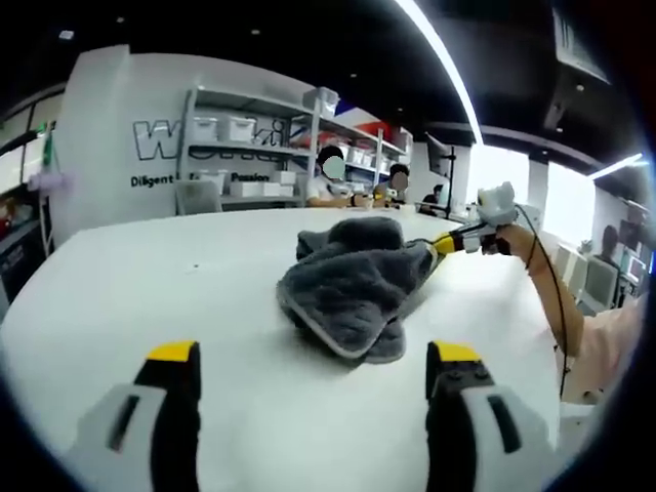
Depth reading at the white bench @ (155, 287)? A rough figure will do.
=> 27 centimeters.
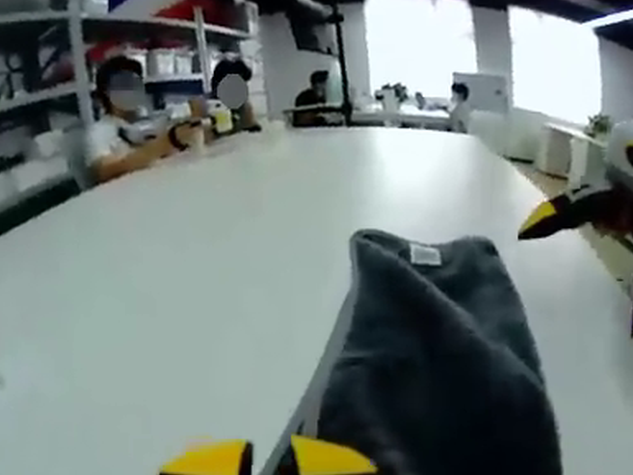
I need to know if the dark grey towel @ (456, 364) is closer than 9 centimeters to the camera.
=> No.
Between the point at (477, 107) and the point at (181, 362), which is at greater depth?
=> The point at (477, 107).
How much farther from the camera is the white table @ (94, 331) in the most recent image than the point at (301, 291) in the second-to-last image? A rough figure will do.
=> 5 centimeters.
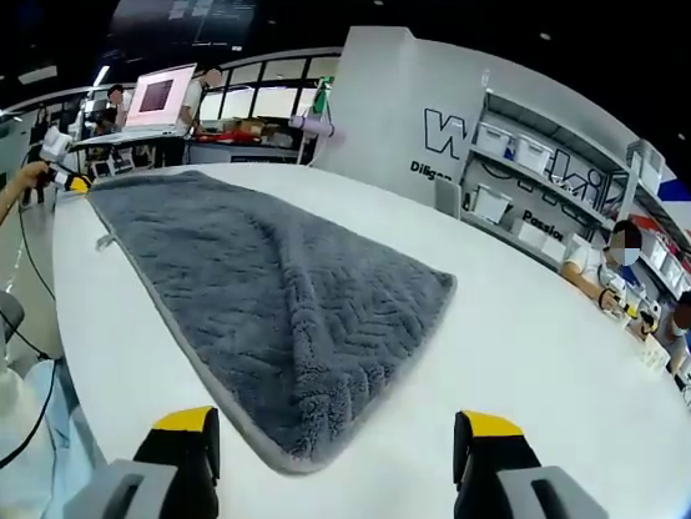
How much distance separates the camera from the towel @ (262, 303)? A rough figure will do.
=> 21 centimeters.
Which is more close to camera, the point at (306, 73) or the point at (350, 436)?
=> The point at (350, 436).
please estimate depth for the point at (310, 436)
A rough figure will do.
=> 12 centimeters.
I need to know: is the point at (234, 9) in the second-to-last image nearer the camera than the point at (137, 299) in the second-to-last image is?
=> No.
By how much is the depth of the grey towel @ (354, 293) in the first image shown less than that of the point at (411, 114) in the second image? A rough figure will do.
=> 288 centimeters.
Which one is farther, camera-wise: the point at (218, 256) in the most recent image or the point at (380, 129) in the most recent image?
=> The point at (380, 129) in the most recent image.
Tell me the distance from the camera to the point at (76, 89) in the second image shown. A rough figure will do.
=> 167 centimeters.
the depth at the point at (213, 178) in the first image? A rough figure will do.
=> 190 centimeters.
